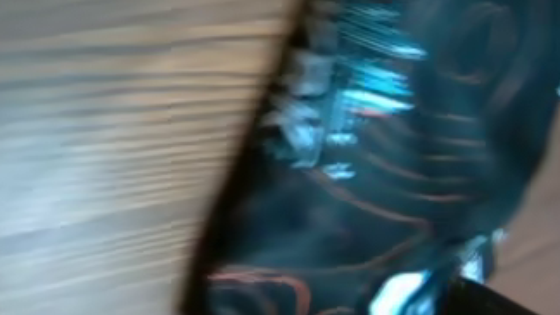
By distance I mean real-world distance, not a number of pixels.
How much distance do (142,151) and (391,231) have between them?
111 mm

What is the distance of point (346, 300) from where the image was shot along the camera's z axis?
27.1 cm

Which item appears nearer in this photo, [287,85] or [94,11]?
[94,11]

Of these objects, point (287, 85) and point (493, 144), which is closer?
point (287, 85)

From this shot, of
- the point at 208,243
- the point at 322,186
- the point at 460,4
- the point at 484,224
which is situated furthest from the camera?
the point at 484,224

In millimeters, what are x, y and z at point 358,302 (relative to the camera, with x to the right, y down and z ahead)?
(34, 65, 275)

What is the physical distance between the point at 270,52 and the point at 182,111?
0.039 m

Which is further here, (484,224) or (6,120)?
(484,224)

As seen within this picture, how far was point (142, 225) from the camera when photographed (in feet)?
0.709

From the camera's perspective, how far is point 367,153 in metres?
0.215

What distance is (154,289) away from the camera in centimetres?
23.9

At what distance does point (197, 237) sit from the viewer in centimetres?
23.6

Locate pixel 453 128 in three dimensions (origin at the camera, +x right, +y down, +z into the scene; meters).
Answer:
(0.064, -0.011, 0.226)

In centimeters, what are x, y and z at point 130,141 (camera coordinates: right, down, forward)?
(-5.2, -0.6, 19.2)

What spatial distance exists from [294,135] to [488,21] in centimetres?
7.8

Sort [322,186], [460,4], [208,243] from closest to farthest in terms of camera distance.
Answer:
1. [460,4]
2. [322,186]
3. [208,243]

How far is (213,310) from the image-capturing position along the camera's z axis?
0.239m

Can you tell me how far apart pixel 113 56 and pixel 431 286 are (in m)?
0.198

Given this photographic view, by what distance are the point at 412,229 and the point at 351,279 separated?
3.4 cm

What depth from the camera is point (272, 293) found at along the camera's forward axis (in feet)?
0.803

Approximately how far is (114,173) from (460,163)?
13.6 centimetres

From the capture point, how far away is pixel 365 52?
19.1cm

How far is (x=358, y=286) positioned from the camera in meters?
0.267
